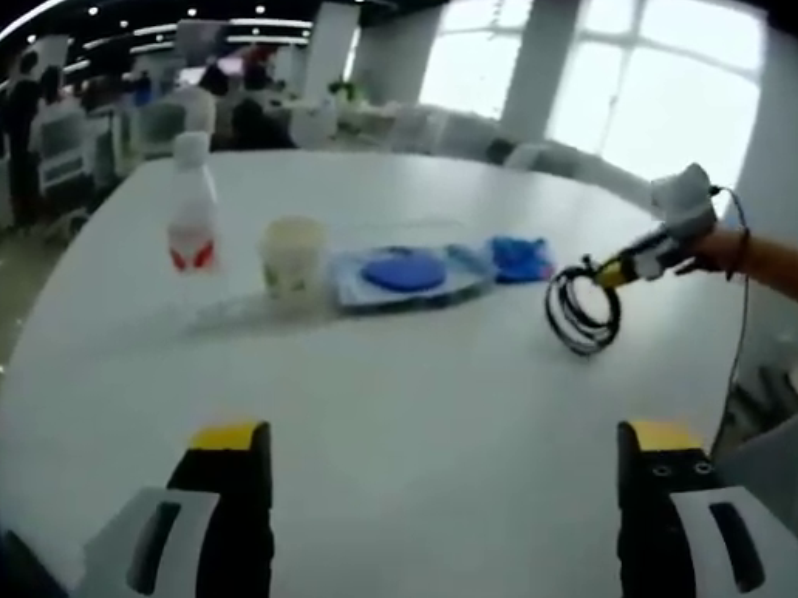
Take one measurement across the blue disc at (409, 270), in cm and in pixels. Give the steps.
Physical size ≈ 10.8 cm
Endpoints: (361, 270), (446, 270)
Apparent size = 446 - 361 = 85 px
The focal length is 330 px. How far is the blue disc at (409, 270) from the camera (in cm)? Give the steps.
Depth = focal length · physical size / apparent size = 330 · 10.8 / 85 = 41.9 cm
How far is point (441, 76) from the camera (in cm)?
362.5
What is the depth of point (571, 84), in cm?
233.6
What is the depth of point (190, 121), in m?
1.492
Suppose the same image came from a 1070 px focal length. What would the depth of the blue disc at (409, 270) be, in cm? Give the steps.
Depth = focal length · physical size / apparent size = 1070 · 10.8 / 85 = 136.0 cm
